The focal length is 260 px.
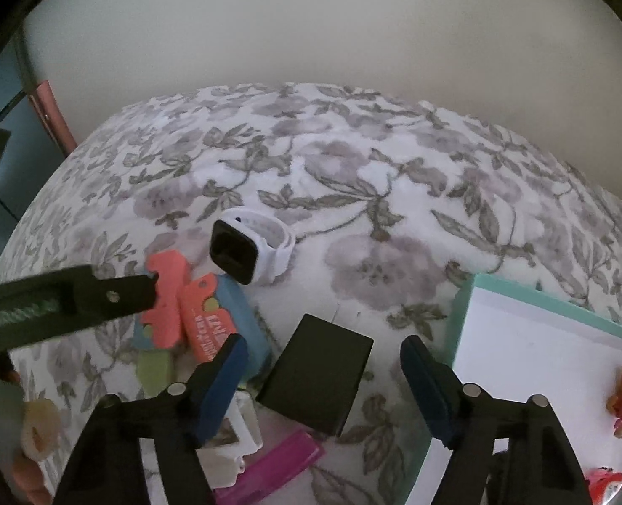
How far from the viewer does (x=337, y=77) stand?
1.161 ft

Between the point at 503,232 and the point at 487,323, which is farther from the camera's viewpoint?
the point at 503,232

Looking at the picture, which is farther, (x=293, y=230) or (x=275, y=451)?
(x=293, y=230)

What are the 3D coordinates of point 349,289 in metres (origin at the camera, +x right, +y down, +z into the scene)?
(0.024, 0.023, 0.158)

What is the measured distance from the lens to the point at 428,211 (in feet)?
0.596

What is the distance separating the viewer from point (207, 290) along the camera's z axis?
0.145m

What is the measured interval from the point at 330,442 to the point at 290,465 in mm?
26

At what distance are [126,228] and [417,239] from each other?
266 millimetres

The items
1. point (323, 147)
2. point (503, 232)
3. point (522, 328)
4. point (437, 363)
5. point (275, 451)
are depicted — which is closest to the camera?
point (437, 363)

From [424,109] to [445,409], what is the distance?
0.342 m

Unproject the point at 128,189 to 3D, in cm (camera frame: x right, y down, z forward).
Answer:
(-22.3, -8.1, 25.4)

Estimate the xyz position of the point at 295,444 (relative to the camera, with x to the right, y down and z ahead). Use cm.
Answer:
(-0.9, 9.5, 10.3)

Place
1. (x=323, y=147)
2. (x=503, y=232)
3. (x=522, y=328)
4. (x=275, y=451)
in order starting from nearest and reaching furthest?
(x=275, y=451) < (x=522, y=328) < (x=503, y=232) < (x=323, y=147)

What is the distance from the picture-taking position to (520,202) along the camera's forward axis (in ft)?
0.603

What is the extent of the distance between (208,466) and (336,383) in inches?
3.12

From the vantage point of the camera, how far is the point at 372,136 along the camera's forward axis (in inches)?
9.69

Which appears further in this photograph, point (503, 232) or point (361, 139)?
point (361, 139)

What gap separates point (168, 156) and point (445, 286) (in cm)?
33.1

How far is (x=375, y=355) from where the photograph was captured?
134mm

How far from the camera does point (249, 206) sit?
8.05 inches

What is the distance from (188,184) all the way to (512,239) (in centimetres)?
28.7

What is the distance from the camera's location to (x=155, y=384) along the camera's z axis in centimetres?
12.1

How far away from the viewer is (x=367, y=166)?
0.207 metres
